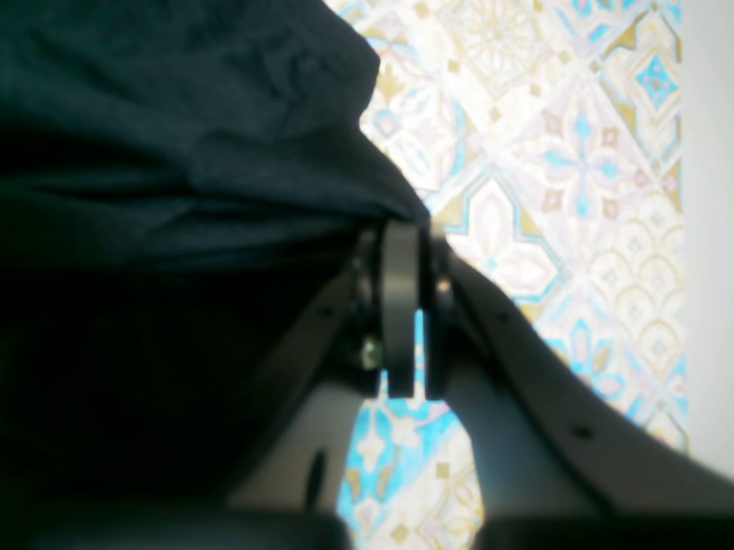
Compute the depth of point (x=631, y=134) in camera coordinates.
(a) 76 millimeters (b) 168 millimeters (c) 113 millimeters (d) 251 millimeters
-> (d)
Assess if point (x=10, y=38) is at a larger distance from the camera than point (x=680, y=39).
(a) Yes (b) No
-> (b)
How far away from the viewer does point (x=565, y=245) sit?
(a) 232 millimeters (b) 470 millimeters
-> (a)
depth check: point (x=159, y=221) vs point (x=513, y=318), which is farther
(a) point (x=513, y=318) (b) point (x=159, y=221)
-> (b)
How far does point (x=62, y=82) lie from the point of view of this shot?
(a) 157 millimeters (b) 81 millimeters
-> (a)
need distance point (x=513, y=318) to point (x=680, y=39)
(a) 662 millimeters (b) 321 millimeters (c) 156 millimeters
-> (b)
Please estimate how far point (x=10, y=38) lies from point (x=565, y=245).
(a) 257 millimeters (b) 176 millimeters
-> (a)
